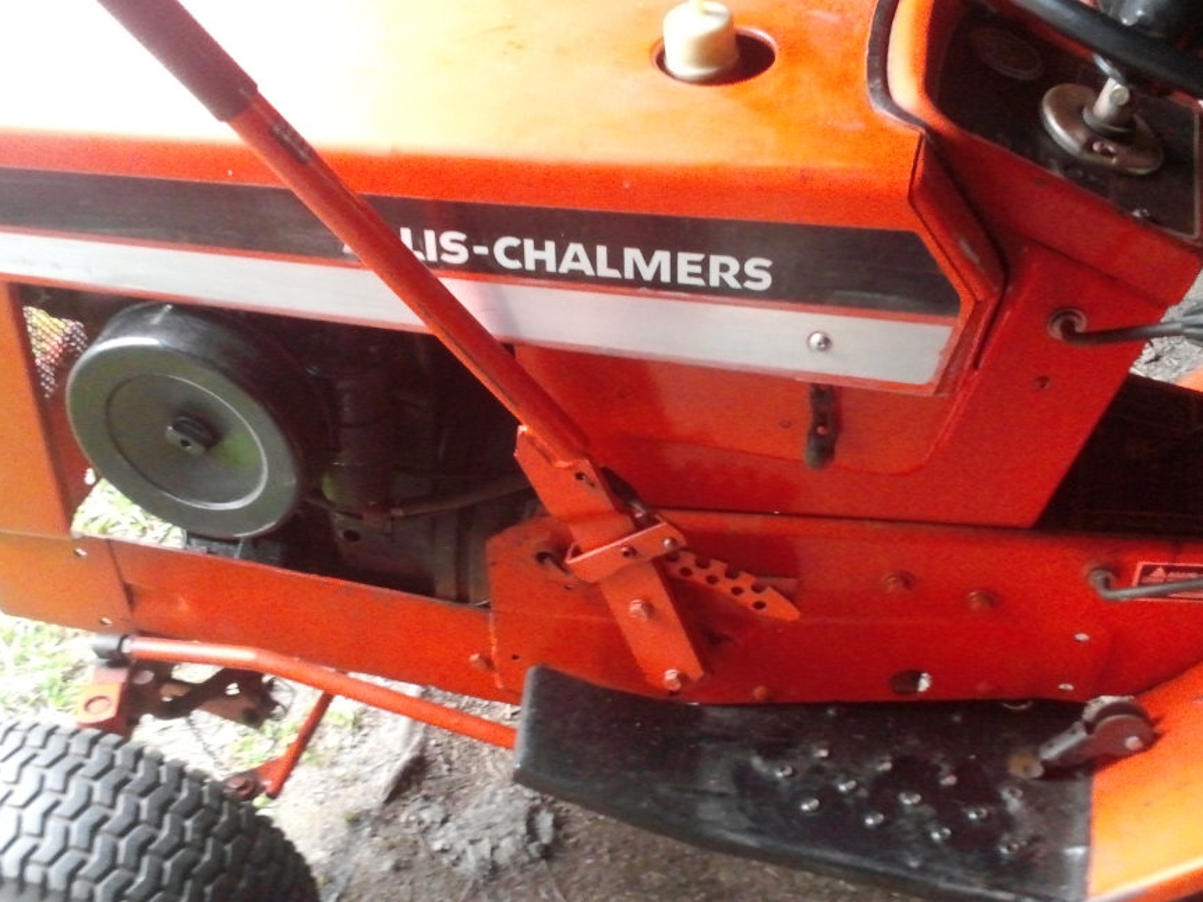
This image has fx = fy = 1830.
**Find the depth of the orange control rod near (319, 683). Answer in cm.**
Approximately 153 cm.

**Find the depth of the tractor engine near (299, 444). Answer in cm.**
Approximately 131 cm.

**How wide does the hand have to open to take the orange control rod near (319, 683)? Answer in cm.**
Approximately 2 cm.

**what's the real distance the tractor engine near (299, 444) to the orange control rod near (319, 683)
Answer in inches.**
Approximately 11 in.

